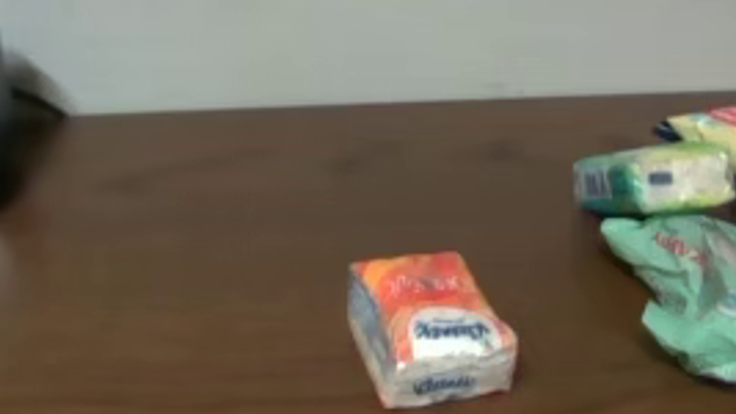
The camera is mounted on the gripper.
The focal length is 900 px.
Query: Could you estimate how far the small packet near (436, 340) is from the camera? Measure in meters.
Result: I'd say 0.352 m.
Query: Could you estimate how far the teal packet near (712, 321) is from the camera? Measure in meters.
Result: I'd say 0.365 m.
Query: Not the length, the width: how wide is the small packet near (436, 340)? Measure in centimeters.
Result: Close to 5.8 cm.
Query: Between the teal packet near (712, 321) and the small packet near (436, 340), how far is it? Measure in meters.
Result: They're about 0.115 m apart.
